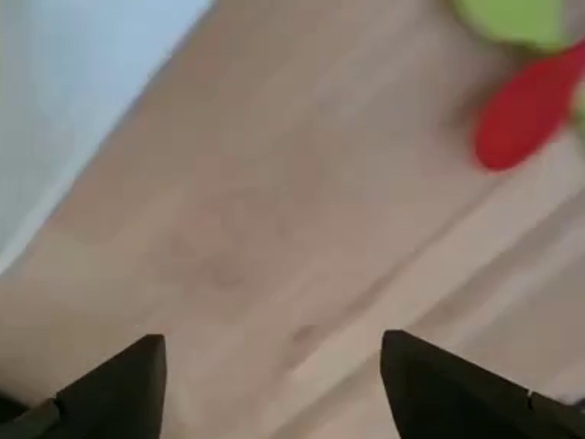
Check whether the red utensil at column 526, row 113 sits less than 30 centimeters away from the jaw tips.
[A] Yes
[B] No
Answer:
A
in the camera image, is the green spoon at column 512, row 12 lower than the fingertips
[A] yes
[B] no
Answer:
B
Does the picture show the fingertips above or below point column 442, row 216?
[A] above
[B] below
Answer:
B
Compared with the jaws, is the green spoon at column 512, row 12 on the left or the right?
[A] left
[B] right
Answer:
B
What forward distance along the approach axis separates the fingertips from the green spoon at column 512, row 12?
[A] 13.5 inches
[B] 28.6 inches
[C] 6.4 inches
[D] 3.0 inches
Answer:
C
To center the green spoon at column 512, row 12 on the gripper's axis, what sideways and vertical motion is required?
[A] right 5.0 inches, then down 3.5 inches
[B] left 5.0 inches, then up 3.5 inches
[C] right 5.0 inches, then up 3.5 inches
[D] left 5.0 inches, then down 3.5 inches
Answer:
C
